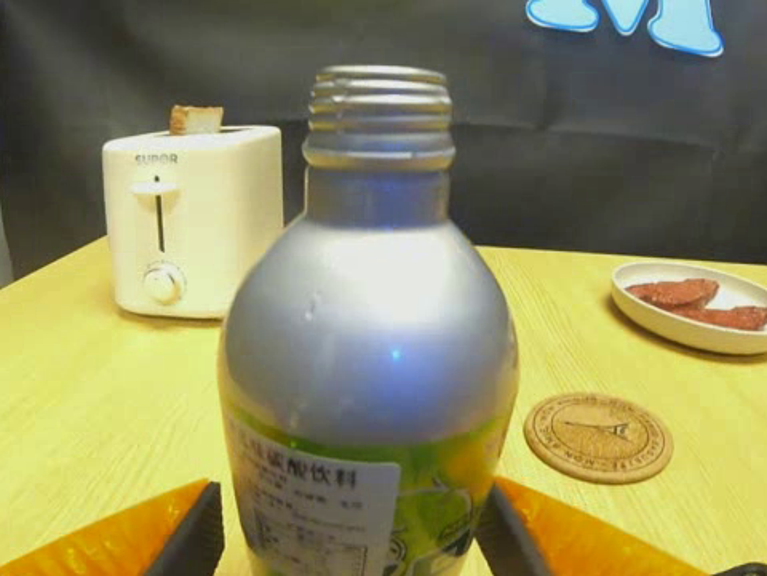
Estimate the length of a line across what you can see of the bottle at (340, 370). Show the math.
True span: about 5.7 cm
Edges: (221, 370), (518, 370)
Apparent span = 518 - 221 = 297 px
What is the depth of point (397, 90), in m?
0.086
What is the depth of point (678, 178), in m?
0.669
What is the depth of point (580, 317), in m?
0.430
